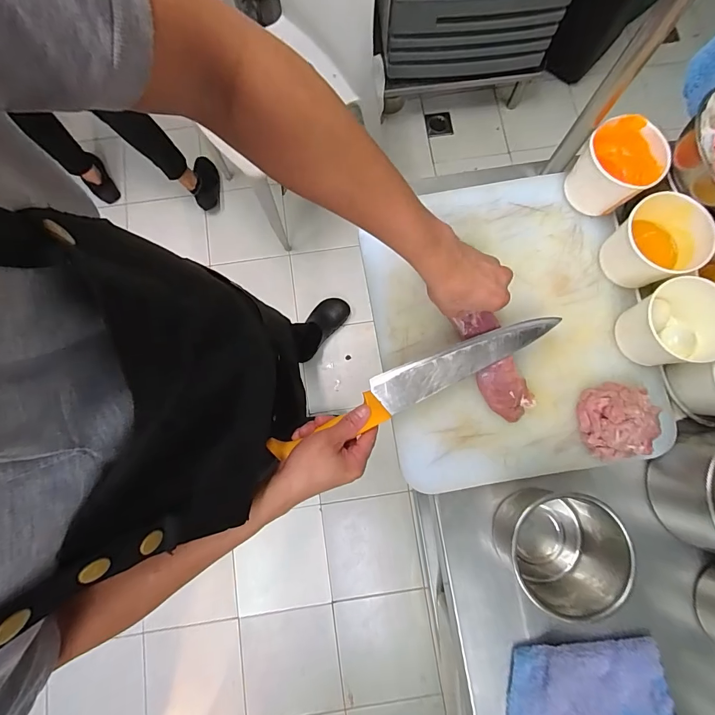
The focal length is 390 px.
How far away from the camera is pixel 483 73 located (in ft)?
4.340

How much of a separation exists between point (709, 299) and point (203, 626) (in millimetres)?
1456

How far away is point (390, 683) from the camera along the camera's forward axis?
46.02 inches

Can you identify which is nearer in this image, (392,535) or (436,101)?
(392,535)

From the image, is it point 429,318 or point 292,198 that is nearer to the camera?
point 429,318

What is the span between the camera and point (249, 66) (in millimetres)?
229

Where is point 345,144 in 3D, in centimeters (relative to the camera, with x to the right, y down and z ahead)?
(-0.8, -15.4, 28.0)

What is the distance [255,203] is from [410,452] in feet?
4.215

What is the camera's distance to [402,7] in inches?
43.47

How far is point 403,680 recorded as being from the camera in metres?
1.175

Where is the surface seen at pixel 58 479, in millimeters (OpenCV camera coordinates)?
(-149, 61, 194)

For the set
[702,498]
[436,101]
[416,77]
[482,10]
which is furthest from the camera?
[436,101]

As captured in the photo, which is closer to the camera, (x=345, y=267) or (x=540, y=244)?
(x=540, y=244)

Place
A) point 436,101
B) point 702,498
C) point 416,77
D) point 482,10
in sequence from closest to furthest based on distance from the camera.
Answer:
1. point 702,498
2. point 482,10
3. point 416,77
4. point 436,101

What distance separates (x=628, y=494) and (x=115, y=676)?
1466 millimetres

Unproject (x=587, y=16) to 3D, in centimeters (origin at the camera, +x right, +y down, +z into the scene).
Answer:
(78.9, -116.9, 133.2)

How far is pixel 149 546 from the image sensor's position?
0.255m

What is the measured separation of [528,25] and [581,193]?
106.3 centimetres

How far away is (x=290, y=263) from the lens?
1419 millimetres

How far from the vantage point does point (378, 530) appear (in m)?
1.258

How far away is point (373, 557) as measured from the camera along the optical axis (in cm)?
124.7

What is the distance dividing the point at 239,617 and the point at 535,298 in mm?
1261

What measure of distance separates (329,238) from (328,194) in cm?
116.5
